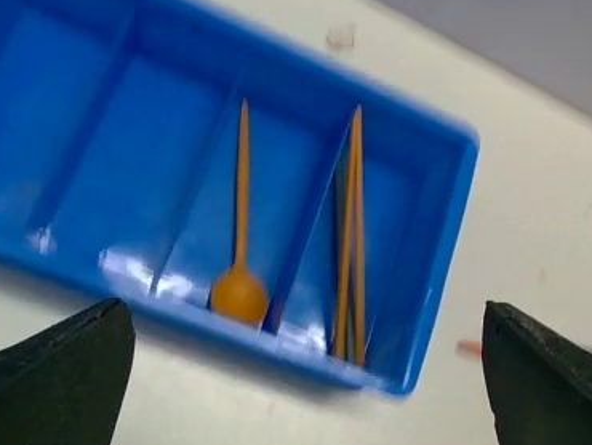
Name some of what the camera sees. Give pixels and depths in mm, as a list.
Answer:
- orange spoon (239, 231): 461 mm

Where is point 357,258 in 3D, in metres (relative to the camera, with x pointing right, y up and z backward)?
(0.045, -0.027, -0.457)

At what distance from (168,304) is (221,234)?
11.2cm

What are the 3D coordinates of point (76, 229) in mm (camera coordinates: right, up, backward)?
(-150, -5, -437)

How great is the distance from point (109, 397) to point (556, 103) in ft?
1.799

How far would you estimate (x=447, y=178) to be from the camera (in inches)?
17.79

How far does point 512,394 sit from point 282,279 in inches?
13.32

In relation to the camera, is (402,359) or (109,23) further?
(109,23)

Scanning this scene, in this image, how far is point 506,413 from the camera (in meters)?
0.124

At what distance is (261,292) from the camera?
445 mm

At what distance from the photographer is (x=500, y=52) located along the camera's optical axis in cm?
55.7

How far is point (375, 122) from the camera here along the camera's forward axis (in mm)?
464

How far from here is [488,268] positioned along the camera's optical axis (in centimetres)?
51.7

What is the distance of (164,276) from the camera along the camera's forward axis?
44.4cm

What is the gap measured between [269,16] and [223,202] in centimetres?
16.6

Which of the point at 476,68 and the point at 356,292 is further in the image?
the point at 476,68

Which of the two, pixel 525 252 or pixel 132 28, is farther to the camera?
pixel 525 252

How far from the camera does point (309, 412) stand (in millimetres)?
448
